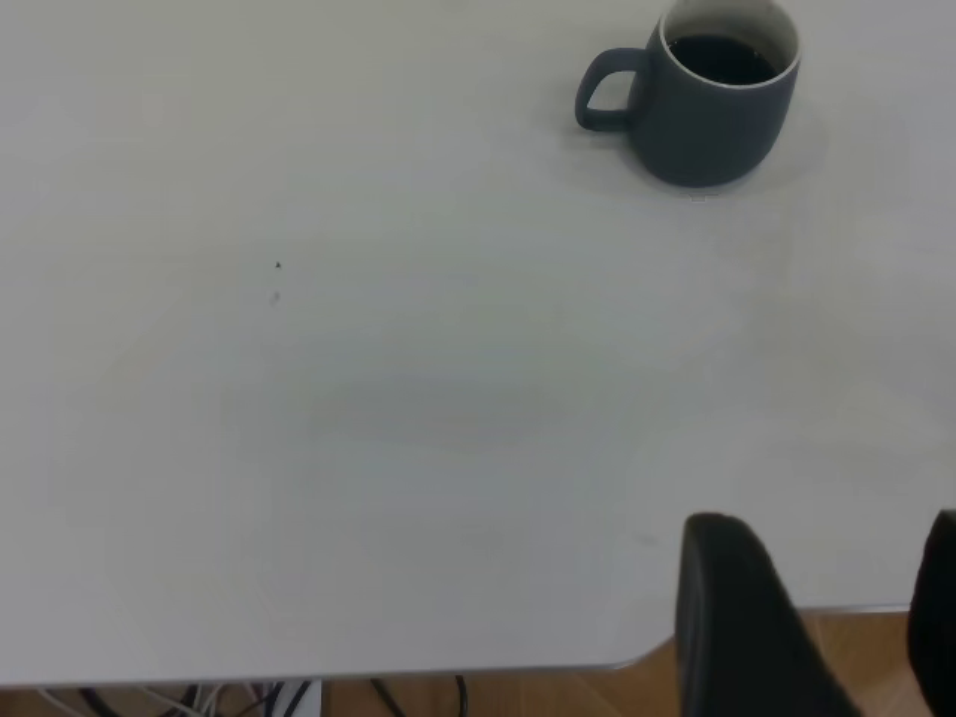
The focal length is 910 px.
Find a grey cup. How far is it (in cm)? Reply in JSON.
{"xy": [717, 112], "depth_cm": 53.0}
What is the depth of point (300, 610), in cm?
47.4
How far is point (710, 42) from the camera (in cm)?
56.7
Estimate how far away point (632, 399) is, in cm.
52.9
